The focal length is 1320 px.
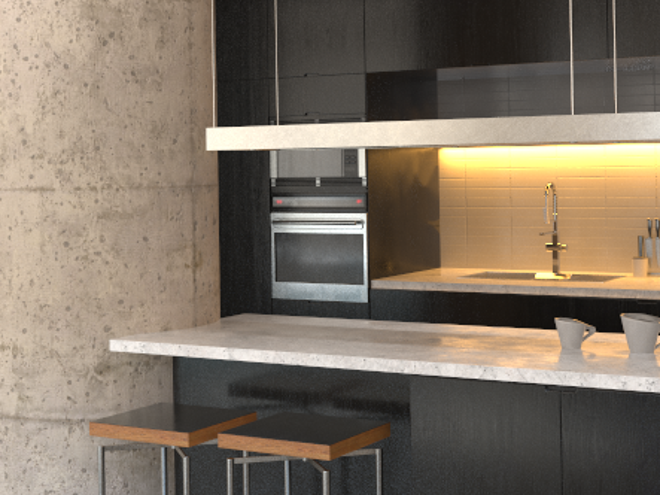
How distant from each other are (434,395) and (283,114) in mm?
3730

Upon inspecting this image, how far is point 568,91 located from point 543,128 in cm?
374

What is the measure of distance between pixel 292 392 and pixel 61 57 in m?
1.65

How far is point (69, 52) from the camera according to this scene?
5.34 meters

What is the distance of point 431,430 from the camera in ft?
15.2

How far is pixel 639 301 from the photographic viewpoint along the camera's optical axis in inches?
278

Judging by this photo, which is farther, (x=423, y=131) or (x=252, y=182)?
(x=252, y=182)

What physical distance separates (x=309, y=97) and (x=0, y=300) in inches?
116

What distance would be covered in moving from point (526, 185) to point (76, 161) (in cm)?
377

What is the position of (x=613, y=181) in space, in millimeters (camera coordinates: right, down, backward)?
(1717, -407, -8107)

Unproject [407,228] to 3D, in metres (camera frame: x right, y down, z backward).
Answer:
(0.48, -0.12, -8.27)

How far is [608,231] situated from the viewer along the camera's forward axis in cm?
815

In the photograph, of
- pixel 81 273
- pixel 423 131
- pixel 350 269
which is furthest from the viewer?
pixel 350 269

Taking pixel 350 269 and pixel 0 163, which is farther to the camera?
pixel 350 269

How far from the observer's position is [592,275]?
26.2ft

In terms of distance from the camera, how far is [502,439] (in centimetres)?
450

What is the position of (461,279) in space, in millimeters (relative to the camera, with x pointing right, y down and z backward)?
(765, 183, -7816)

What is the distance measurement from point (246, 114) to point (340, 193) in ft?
2.70

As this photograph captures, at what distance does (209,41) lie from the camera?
575 cm

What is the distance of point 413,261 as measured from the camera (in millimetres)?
8350

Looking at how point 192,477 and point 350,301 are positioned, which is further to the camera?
point 350,301

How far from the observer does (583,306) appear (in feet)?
23.6

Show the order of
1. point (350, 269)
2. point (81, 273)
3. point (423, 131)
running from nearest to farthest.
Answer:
point (423, 131), point (81, 273), point (350, 269)
